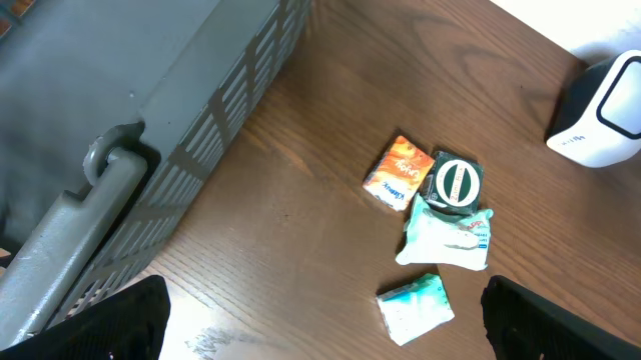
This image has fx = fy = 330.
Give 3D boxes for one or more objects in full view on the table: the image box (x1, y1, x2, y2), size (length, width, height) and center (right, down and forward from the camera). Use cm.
teal white snack packet: [396, 196, 494, 271]; [10.5, 7.4, 3.7]; [14.5, 6.6, 38.1] cm

